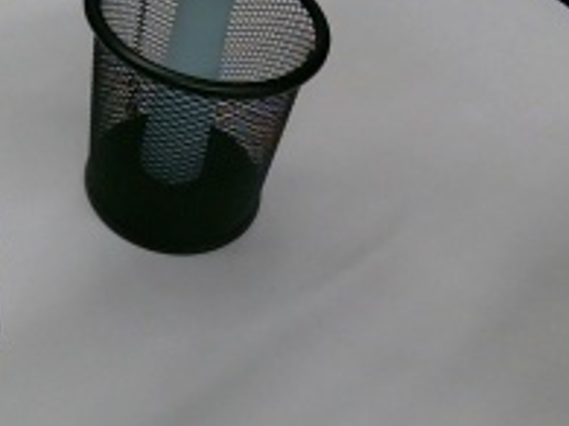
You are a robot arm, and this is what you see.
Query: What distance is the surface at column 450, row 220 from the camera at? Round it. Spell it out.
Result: Thirty-four centimetres
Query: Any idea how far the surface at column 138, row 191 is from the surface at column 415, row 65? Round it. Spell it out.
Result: Twenty-four centimetres
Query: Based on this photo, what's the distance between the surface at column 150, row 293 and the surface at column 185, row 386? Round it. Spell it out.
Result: Four centimetres
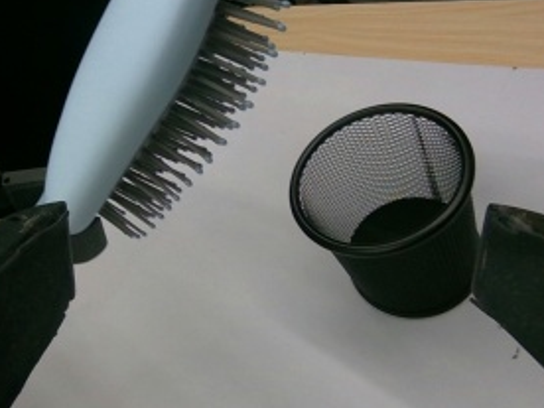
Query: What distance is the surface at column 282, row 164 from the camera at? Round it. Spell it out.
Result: Thirty-eight centimetres
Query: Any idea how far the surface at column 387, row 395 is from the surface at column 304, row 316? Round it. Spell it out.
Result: Seven centimetres
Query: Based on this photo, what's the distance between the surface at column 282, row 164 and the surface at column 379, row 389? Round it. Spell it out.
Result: Twenty centimetres
